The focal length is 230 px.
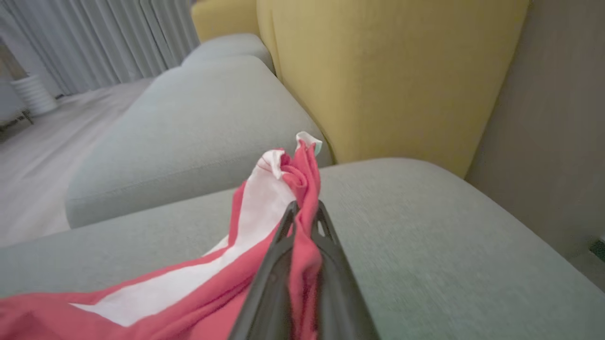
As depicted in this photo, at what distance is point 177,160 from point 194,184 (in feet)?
0.193

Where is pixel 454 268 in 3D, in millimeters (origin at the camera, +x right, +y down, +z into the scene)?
(127, 66, 192)

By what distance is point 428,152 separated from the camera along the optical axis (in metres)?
0.457

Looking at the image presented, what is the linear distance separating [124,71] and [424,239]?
12.928ft

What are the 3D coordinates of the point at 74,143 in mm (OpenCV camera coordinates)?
(-1583, -320, 1558)

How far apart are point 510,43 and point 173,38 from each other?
3555mm

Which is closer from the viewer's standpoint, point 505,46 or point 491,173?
point 505,46

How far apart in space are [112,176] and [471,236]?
569 millimetres

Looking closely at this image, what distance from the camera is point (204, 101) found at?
633mm

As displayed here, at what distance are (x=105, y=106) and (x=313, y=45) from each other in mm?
2595

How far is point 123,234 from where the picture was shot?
0.265 m

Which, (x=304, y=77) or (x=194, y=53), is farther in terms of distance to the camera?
(x=194, y=53)

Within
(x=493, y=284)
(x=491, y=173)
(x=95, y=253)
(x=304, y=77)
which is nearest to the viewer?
(x=493, y=284)

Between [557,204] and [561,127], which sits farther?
[557,204]

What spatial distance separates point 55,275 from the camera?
22.5 centimetres

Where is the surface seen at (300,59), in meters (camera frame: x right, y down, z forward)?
(-0.006, -0.394, 0.704)

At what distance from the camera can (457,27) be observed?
0.327 metres

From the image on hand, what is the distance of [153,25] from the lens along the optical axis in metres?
2.712

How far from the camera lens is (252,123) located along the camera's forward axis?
0.516m

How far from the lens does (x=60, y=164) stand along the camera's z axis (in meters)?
1.332

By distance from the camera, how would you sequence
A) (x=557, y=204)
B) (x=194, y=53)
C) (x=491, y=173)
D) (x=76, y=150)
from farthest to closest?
(x=194, y=53), (x=76, y=150), (x=491, y=173), (x=557, y=204)

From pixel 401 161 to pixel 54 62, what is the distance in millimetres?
4252

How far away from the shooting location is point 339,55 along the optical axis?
0.401 m
